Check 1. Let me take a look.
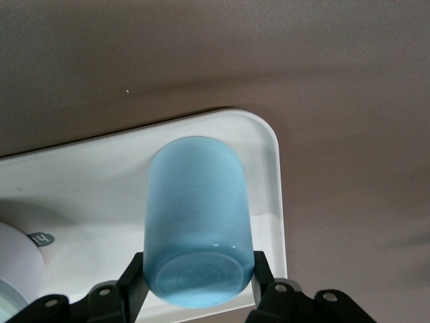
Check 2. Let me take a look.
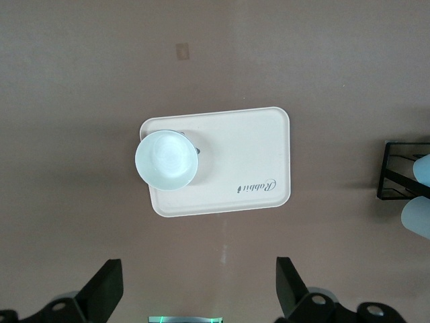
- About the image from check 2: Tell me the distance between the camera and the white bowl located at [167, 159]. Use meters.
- 0.537 metres.
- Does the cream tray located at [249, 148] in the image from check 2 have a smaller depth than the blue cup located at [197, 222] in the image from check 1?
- No.
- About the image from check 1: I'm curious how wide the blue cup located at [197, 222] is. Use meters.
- 0.057 metres.
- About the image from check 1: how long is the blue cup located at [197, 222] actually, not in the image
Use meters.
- 0.102 metres.
